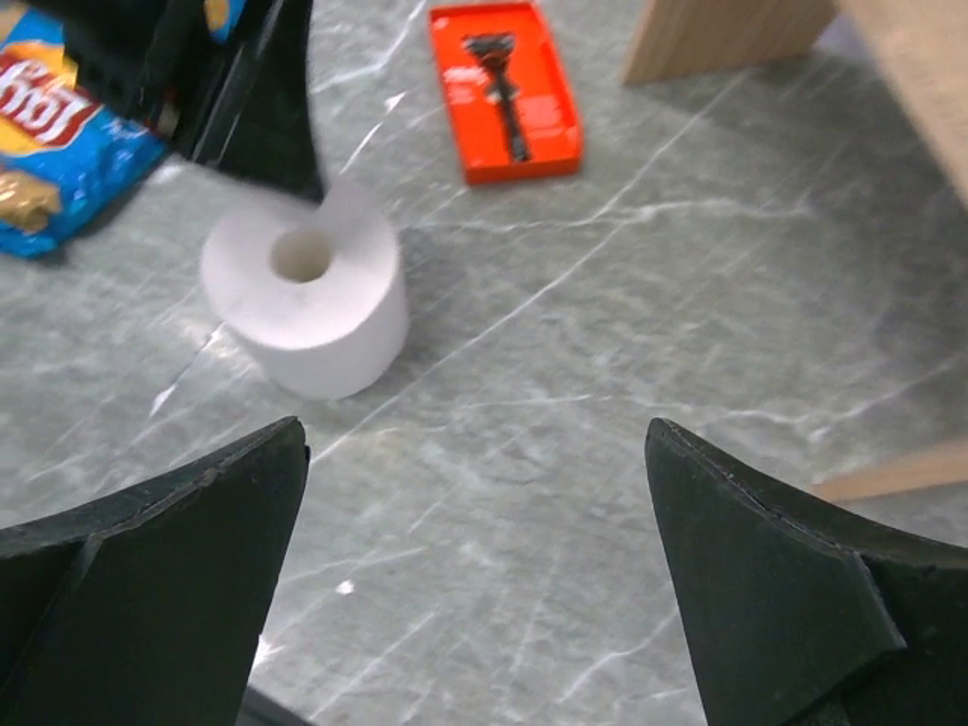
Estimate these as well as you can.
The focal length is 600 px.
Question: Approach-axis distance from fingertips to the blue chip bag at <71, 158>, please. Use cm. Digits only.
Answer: 29.6

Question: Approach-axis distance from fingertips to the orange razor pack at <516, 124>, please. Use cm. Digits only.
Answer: 38.0

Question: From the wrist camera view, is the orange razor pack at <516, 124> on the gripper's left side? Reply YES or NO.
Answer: NO

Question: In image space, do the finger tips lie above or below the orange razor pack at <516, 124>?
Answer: below

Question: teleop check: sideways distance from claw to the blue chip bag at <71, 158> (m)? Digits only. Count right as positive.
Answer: -0.300

